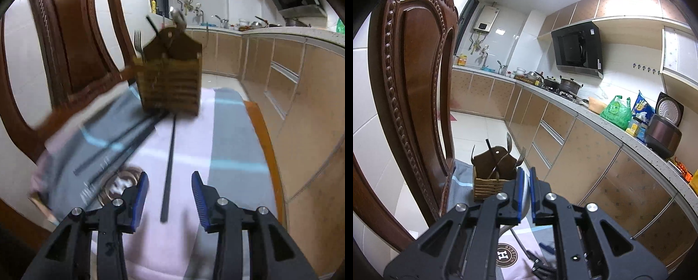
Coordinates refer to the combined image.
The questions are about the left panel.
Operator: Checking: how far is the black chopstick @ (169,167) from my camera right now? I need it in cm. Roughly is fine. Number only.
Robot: 20
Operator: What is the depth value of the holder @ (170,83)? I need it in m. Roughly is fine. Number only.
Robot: 0.28
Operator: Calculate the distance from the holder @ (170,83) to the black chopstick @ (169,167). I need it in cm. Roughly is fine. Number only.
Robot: 17
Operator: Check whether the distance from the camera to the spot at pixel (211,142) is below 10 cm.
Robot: no
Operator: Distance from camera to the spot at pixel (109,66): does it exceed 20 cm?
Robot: yes
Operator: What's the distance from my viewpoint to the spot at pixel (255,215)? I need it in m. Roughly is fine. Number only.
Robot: 0.06
